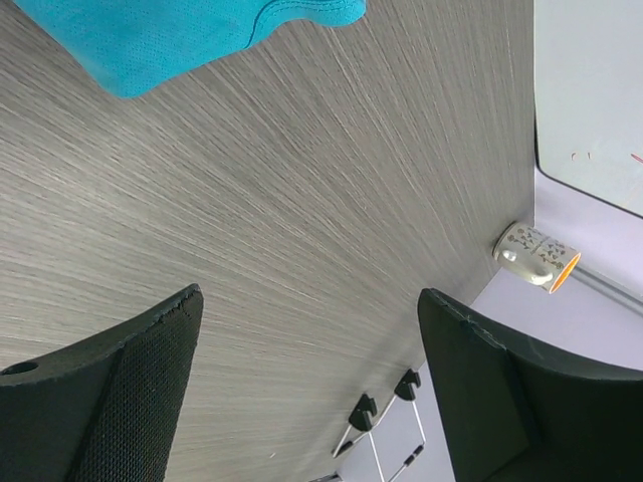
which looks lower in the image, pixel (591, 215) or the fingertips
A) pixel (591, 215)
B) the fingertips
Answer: B) the fingertips
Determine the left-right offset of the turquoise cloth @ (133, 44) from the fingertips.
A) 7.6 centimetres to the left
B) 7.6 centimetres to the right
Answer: A) 7.6 centimetres to the left
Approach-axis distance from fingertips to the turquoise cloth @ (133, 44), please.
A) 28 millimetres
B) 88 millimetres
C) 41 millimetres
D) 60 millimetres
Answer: B) 88 millimetres
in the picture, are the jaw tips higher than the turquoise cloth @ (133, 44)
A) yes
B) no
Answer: B) no
